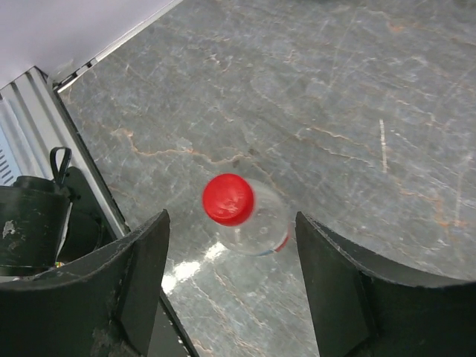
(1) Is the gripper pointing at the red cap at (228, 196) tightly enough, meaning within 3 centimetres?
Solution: Yes.
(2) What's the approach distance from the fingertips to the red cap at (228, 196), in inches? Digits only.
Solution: 1.0
